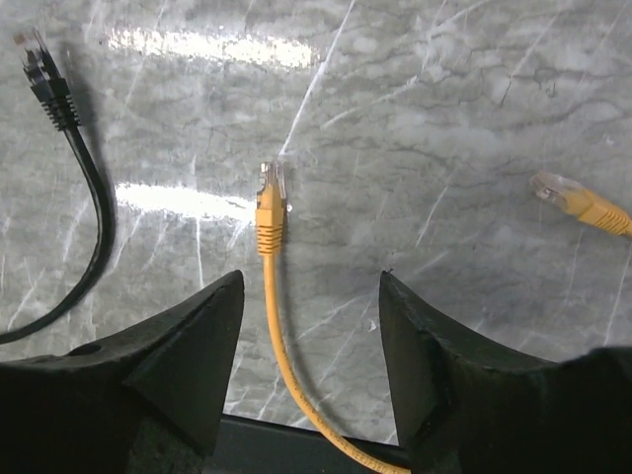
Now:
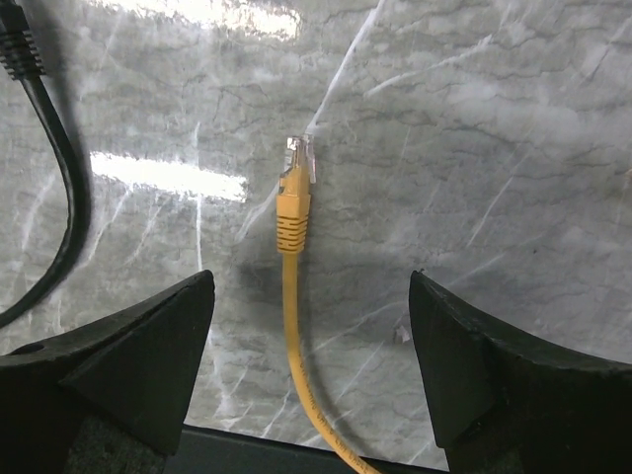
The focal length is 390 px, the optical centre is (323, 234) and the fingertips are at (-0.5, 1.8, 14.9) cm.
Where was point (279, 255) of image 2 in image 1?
[261, 258]
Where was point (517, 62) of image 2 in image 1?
[439, 95]
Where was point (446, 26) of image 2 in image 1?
[380, 71]
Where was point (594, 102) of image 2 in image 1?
[506, 123]
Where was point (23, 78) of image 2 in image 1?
[65, 129]
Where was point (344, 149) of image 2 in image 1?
[308, 171]
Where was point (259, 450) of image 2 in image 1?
[256, 431]
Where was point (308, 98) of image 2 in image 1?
[278, 132]
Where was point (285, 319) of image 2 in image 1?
[269, 313]
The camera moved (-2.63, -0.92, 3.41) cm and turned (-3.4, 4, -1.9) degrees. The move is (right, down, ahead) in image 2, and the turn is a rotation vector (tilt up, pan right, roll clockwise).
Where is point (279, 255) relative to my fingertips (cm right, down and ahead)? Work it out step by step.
Match in image 1: (261, 258)
Lens distortion: small
With the camera's turn undone = (261, 258) rotated by (3.4, -4, 1.9) degrees = (232, 232)
Disparity in x = 232 - 279 = -47 px
Pixels from centre = 232 - 323 = -91 px
Depth = (focal length * move right - pixels from centre * move ahead) / disparity = (390 * (-2.63) - (-91) * 3.41) / (-47) = (-1025.7 - (-310.31)) / (-47) = -715.39 / (-47) = 15.2 cm
Right of the camera = (x - centre x) * depth / focal length = (279 - 323) * 15.2 / 390 = -1.7 cm
Down from the camera = (y - centre y) * depth / focal length = (255 - 234) * 15.2 / 390 = 0.8 cm
From the fingertips = (right, down, depth) - fingertips = (-1.7, 0.8, 15.2) - (-0.5, 1.8, 14.9) = (-1.2, -1.0, 0.3) cm
Would the fingertips close on that exact spot? maybe
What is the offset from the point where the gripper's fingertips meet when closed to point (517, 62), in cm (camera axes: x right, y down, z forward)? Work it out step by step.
Match in image 1: (439, 95)
Lens distortion: small
With the camera's turn undone = (439, 95) rotated by (3.4, -4, 1.9) degrees = (417, 75)
Disparity in x = 417 - 517 = -100 px
Pixels from centre = 417 - 323 = 94 px
Depth = (focal length * move right - pixels from centre * move ahead) / disparity = (390 * (-2.63) - 94 * 3.41) / (-100) = (-1025.7 - 320.54) / (-100) = -1346.24 / (-100) = 13.5 cm
Right of the camera = (x - centre x) * depth / focal length = (517 - 323) * 13.5 / 390 = 6.7 cm
Down from the camera = (y - centre y) * depth / focal length = (62 - 234) * 13.5 / 390 = -6.0 cm
From the fingertips = (right, down, depth) - fingertips = (6.7, -6.0, 13.5) - (-0.5, 1.8, 14.9) = (7.2, -7.8, -1.4) cm
Would the fingertips close on that exact spot? no
